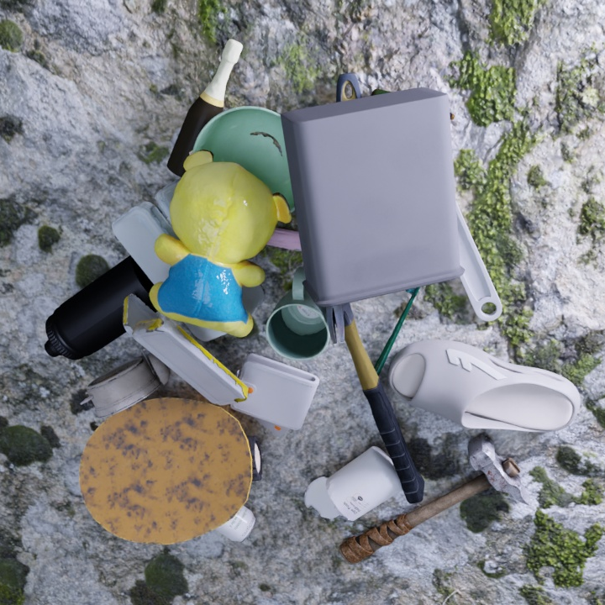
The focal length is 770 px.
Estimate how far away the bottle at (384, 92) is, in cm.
95.5
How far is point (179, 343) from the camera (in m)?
1.022
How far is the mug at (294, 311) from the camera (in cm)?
103.9
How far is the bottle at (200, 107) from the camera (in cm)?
98.8
